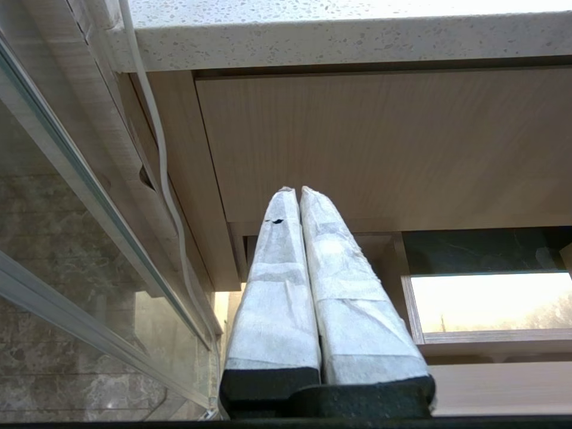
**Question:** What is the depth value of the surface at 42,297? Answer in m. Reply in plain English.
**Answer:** The surface at 42,297 has a depth from the camera of 0.268 m.

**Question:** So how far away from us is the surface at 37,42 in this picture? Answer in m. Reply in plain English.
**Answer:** Relative to the camera, the surface at 37,42 sits at a depth of 0.268 m.

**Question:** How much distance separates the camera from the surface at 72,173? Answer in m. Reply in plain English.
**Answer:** Measured from the camera, the surface at 72,173 is 0.326 m away.

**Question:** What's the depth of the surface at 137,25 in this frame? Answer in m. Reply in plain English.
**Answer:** Seen from the camera, the surface at 137,25 lies at a depth of 0.293 m.

